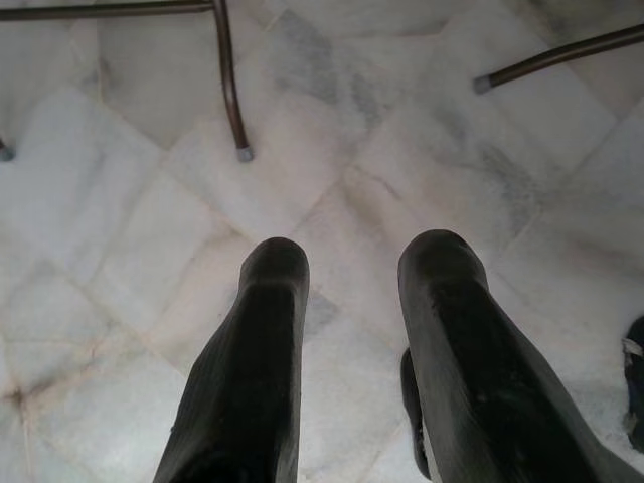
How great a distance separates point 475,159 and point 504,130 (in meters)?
0.064

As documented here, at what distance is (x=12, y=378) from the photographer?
0.687 metres

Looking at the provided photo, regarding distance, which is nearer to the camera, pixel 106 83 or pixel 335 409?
pixel 335 409

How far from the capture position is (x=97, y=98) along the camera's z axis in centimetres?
74.0

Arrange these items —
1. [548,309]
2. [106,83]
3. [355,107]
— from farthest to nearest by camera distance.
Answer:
[106,83] > [355,107] > [548,309]

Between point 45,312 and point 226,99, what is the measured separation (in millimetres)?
477

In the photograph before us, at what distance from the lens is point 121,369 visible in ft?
2.175

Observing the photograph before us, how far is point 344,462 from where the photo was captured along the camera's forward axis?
0.611 metres

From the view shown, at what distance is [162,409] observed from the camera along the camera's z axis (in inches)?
25.59

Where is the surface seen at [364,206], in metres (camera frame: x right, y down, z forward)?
(0.061, -0.052, 0.643)

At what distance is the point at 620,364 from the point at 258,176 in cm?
61.1

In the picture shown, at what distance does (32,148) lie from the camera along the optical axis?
740 mm

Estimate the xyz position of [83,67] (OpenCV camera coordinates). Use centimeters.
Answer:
(-45.9, -32.5, 76.4)

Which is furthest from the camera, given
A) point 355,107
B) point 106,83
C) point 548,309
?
point 106,83

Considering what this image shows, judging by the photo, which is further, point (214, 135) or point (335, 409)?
point (214, 135)

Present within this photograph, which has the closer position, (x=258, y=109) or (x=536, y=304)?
(x=536, y=304)

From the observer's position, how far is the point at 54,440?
26.41 inches

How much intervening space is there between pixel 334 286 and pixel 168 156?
0.358m

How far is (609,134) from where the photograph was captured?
2.005ft

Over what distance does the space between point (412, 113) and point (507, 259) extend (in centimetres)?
27.1

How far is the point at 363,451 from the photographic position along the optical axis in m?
0.608

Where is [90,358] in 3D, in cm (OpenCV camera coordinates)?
(-39.1, 19.8, 67.1)

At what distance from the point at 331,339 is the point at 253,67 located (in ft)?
1.537
